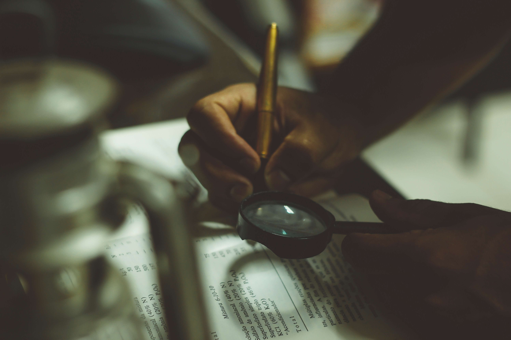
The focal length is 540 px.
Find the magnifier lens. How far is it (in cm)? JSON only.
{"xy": [284, 218], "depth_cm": 31.7}
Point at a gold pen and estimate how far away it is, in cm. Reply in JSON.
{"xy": [266, 103], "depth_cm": 35.8}
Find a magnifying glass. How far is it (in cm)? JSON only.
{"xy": [294, 225], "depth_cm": 31.2}
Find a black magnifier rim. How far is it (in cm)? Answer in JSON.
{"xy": [285, 241], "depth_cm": 29.1}
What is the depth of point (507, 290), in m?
0.265
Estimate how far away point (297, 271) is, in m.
0.315
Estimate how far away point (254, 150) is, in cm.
35.0
